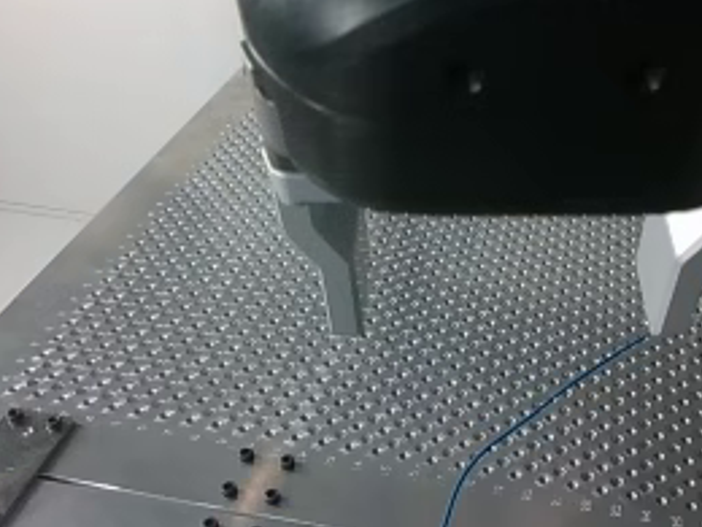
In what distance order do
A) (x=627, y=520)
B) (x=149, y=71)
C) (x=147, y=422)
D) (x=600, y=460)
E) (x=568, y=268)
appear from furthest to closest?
1. (x=149, y=71)
2. (x=568, y=268)
3. (x=147, y=422)
4. (x=600, y=460)
5. (x=627, y=520)

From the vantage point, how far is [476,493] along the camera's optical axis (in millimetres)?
549

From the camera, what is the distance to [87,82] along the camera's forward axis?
1.849 m

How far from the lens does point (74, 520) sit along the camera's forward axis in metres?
0.548

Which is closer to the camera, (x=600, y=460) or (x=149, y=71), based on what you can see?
(x=600, y=460)

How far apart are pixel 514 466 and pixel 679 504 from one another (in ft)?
0.374

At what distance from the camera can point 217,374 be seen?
0.654 m

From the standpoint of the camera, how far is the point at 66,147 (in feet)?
6.491

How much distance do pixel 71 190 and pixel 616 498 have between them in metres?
1.768

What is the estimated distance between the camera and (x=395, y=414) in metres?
0.611

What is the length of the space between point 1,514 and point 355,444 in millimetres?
229

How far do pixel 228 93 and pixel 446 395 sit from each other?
0.593 meters

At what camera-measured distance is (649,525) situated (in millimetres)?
521

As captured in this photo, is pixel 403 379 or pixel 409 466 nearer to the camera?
pixel 409 466

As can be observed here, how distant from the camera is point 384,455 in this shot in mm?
580

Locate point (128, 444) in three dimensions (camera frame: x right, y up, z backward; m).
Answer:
(-0.156, -0.128, -0.598)

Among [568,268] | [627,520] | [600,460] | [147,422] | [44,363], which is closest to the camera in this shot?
[627,520]

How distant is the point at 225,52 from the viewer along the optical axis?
5.584 ft

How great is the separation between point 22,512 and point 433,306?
1.136 feet

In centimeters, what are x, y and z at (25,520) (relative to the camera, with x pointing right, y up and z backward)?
(-20.7, -16.5, -55.0)

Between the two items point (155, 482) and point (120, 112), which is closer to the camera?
point (155, 482)

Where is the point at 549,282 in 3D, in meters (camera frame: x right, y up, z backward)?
(0.182, -0.017, -0.738)

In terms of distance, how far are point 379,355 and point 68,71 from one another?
1416 mm
